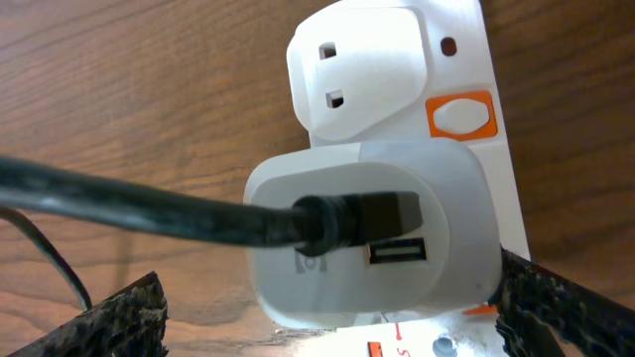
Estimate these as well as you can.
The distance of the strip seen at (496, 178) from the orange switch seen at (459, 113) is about 2.3 cm.
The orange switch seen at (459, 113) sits 10.0 cm from the camera.
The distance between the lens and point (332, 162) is 7.9 cm.
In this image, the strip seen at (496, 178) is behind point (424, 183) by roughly 2.9 cm.
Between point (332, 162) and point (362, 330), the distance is 6.4 cm.
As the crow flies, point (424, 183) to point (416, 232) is 1.1 cm.
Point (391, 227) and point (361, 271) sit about 1.5 cm from each other.
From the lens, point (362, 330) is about 10.9 cm away.
